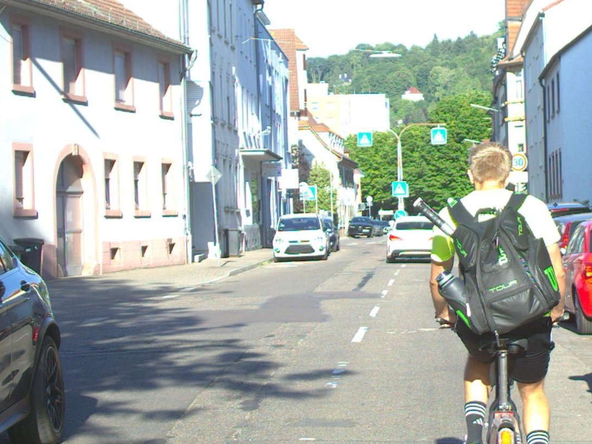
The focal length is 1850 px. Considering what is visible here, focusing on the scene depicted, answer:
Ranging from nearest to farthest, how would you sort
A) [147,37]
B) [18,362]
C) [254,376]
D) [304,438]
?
[18,362]
[304,438]
[254,376]
[147,37]

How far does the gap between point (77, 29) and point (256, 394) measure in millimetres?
33044

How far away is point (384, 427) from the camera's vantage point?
13.2m

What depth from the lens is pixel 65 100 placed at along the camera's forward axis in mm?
46706

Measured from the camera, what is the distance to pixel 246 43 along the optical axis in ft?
240

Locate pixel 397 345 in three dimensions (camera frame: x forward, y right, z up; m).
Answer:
(21.05, 1.15, -1.40)

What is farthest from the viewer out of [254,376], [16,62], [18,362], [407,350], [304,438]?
[16,62]

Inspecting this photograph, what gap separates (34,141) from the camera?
147 ft

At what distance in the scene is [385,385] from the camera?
16.3 metres

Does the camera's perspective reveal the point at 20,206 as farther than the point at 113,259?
No

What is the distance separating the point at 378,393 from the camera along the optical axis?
15.5 metres

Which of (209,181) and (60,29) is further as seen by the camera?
(209,181)

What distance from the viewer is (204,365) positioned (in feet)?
60.9

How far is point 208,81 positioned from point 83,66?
39.0 feet

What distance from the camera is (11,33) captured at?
142 ft

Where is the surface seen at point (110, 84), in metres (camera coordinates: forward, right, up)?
(50.03, -4.98, 3.66)

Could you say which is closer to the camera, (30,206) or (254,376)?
(254,376)

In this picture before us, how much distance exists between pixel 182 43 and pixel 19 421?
147 feet

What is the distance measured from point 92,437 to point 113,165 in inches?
1479

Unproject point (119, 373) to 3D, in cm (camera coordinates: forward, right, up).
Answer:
(1821, -173, -148)

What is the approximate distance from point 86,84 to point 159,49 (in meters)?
5.80

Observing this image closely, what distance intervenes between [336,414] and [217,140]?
4653 centimetres

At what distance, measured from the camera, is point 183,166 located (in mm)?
56744
